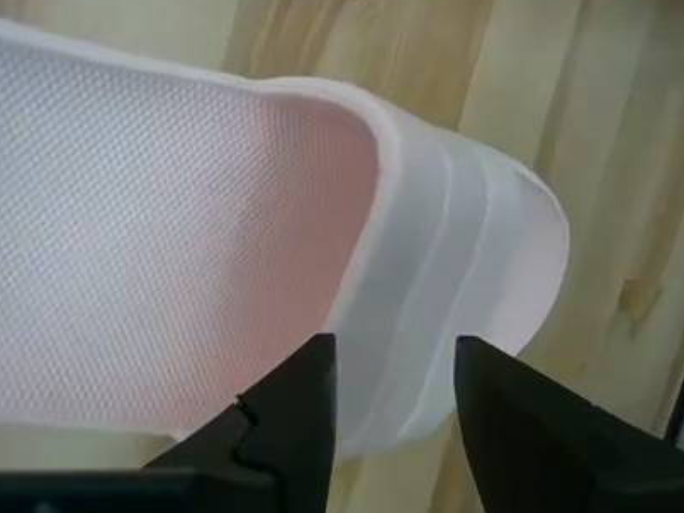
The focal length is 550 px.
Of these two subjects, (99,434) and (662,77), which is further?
(662,77)

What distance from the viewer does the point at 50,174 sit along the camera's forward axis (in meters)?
0.125

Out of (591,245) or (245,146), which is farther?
(591,245)

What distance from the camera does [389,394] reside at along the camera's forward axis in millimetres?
140

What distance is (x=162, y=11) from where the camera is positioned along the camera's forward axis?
13.9 centimetres

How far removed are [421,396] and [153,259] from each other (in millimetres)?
81

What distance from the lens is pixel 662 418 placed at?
1.088 ft

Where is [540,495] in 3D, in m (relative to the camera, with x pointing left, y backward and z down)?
(-0.025, -0.069, 0.030)

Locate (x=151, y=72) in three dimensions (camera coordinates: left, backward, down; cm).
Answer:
(4.5, -13.1, -4.4)

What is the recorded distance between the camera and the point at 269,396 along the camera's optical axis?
0.077 metres

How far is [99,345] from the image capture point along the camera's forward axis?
0.451ft

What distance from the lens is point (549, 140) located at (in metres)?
0.223

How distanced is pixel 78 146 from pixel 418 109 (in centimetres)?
10.8

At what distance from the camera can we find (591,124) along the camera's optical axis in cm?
23.4

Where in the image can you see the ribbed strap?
[481, 257]

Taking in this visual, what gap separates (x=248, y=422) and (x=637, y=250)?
26.1 centimetres

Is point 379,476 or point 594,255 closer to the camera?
point 379,476

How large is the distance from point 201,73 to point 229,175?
0.026 m
